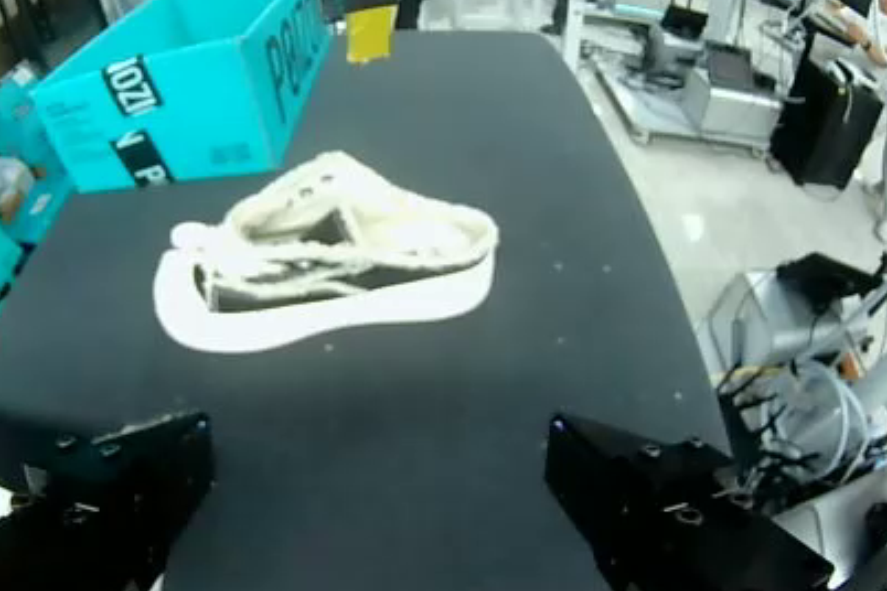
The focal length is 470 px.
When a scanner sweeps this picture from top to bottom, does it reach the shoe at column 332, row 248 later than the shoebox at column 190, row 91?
yes

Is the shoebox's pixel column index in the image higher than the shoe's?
no

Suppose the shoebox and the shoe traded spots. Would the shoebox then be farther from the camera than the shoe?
no

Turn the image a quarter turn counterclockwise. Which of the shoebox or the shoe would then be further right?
the shoe

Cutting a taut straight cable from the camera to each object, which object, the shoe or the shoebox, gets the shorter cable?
the shoe

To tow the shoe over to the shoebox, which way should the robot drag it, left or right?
left

